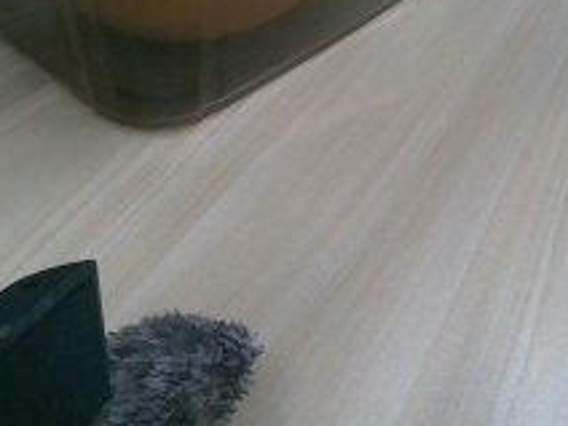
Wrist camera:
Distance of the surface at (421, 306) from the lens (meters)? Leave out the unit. 0.174
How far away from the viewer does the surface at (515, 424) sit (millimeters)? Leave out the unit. 151
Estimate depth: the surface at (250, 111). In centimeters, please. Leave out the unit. 22.4
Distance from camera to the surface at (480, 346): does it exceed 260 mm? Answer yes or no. No.
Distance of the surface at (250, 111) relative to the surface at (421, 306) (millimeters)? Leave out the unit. 100
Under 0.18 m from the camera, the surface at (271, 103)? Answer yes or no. No.
